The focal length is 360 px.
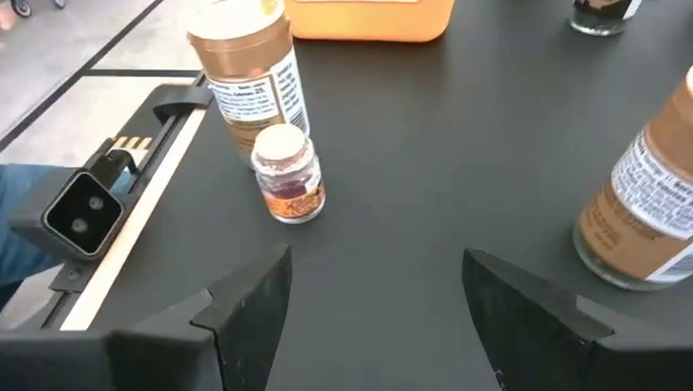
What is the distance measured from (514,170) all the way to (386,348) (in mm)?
159

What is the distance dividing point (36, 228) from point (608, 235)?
31.3 centimetres

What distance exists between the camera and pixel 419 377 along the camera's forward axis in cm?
18.0

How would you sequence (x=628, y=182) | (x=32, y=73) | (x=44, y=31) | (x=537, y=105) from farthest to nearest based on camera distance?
(x=44, y=31)
(x=32, y=73)
(x=537, y=105)
(x=628, y=182)

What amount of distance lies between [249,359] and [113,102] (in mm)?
2147

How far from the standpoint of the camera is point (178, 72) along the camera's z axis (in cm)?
193.5

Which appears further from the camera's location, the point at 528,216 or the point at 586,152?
the point at 586,152

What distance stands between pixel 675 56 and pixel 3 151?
2295 millimetres

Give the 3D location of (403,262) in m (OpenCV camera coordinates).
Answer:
(0.035, 0.042, 0.221)

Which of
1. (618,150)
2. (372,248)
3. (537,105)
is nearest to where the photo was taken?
(372,248)

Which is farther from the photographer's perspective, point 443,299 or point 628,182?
point 443,299

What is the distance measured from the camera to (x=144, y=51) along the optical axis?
211.1 cm

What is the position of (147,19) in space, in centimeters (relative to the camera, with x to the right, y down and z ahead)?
(-134.1, -118.7, 238.8)

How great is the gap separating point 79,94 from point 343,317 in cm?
227.6

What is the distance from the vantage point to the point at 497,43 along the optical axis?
0.365 meters

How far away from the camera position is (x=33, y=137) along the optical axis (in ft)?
5.508

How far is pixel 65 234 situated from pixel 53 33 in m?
2.987

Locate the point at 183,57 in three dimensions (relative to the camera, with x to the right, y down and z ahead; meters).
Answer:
(-0.936, -0.787, 2.032)

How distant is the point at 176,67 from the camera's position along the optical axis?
1969 mm

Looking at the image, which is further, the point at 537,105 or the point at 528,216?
the point at 537,105

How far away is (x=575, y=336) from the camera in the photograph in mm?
61

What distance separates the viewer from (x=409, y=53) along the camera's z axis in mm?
368

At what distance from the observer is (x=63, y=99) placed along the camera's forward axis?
185.9cm
